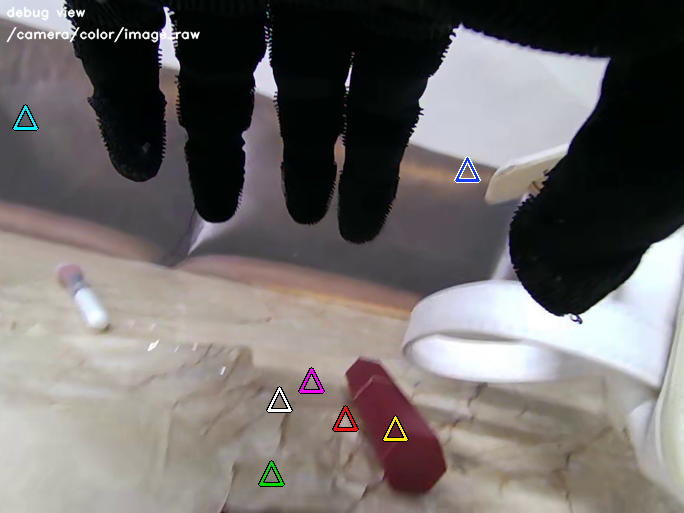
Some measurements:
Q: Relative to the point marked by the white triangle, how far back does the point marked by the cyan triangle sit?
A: 194 mm
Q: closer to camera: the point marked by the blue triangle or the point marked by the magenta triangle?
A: the point marked by the magenta triangle
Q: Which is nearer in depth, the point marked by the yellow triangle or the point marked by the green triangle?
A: the point marked by the green triangle
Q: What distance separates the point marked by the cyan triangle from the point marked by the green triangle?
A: 450 mm
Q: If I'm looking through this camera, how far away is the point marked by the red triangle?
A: 181 mm
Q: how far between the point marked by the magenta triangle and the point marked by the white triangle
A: 40 mm
